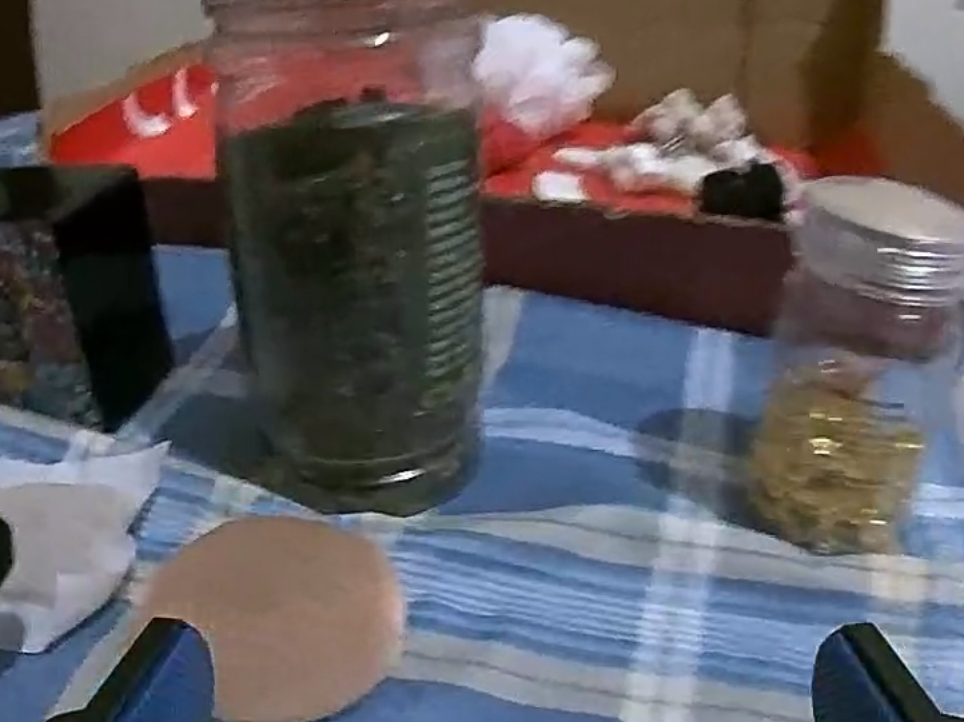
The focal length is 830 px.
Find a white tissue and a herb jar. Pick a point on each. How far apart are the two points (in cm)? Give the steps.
White tissue: pixel (540, 75), depth ≈ 39.8 cm
Herb jar: pixel (347, 27), depth ≈ 13.2 cm
Offset in the image plane ≈ 11.2 cm
Depth offset = 39.8 − 13.2 = 26.6 cm
Distance = √(offset in the image plane² + depth offset²) = √(11.2² + 26.6²) = 28.9 cm
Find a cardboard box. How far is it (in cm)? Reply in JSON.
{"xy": [702, 3], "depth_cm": 43.1}
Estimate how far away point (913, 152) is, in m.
0.308
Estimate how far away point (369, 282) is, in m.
0.158
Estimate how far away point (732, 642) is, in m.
0.156
